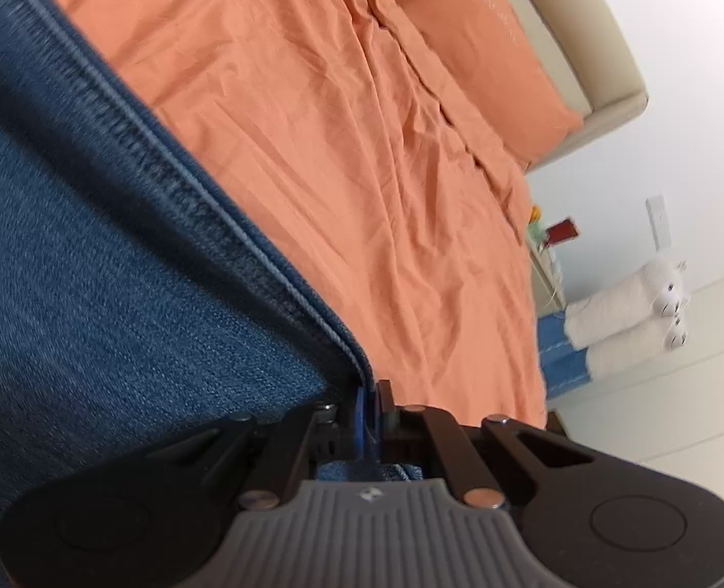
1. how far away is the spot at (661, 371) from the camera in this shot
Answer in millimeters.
Roughly 1432 millimeters from the viewpoint.
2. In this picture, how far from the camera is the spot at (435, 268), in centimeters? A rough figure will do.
The camera is 32 centimeters from the spot at (435, 268).
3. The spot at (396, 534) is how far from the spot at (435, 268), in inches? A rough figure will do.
About 11 inches.
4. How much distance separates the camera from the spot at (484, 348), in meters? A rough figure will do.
Estimated at 0.36 meters.
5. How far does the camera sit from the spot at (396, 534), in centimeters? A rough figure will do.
That's 5 centimeters.
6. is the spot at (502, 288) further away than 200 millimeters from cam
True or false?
true
